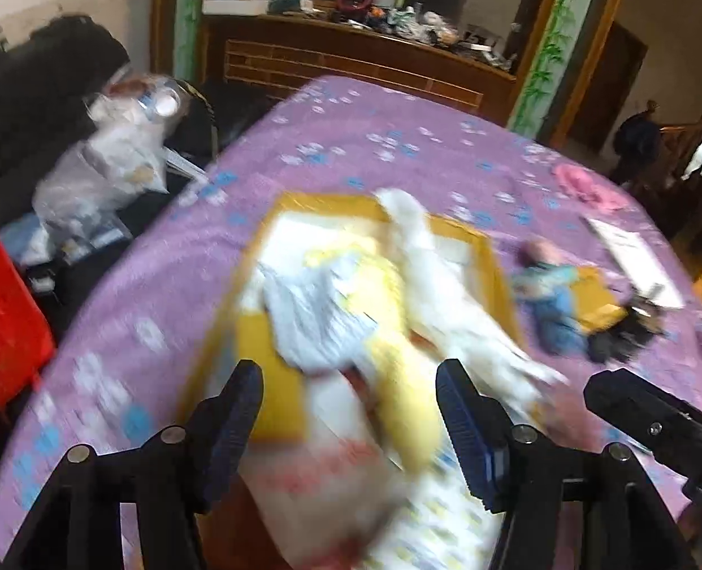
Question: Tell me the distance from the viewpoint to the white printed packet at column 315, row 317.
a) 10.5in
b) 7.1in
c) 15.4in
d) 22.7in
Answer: b

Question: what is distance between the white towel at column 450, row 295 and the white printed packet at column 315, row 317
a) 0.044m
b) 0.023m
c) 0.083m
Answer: c

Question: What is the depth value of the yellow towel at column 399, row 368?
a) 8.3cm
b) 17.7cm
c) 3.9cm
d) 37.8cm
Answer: b

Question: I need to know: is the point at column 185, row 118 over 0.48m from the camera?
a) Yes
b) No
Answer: a

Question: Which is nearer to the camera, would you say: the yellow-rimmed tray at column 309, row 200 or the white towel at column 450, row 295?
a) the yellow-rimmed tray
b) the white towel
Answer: b

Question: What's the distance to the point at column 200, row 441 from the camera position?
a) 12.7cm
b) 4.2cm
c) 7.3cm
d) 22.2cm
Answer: c

